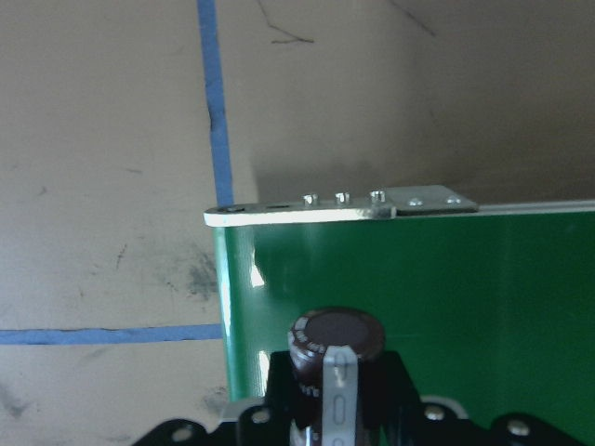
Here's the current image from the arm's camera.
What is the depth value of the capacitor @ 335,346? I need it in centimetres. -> Approx. 13.9 centimetres.
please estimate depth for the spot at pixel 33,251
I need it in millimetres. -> Approx. 271 millimetres.
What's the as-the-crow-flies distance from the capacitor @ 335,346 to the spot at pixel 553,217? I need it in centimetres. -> Approx. 10.5 centimetres.
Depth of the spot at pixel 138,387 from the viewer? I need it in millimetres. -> Approx. 283 millimetres.
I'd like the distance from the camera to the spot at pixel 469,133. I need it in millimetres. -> Approx. 234 millimetres.
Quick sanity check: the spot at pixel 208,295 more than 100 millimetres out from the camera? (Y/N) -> Y.
